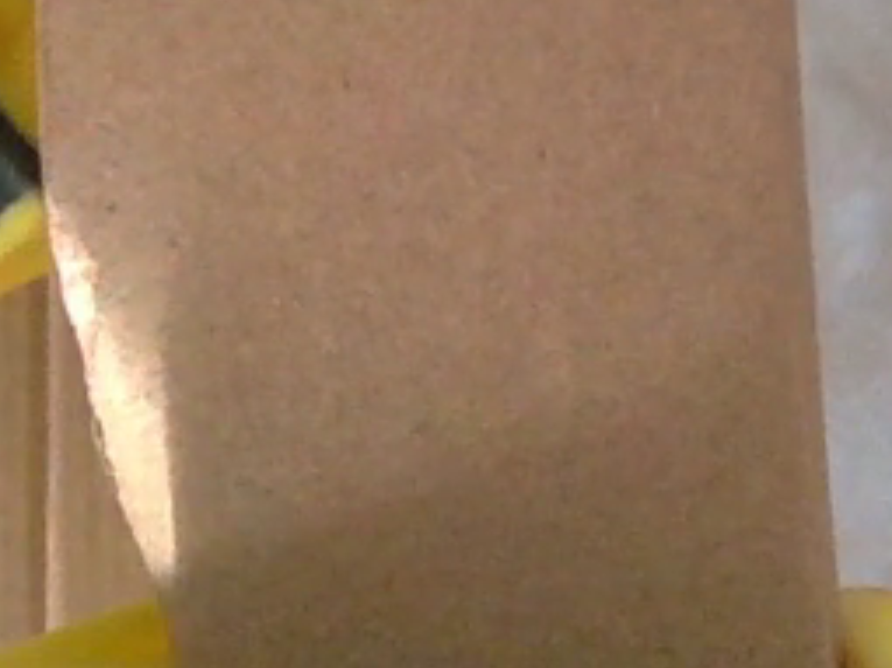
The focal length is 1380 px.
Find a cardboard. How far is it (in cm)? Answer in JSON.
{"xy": [425, 117], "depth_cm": 7.4}
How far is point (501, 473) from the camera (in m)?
0.072
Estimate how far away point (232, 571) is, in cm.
7.0
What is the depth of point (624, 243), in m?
0.074
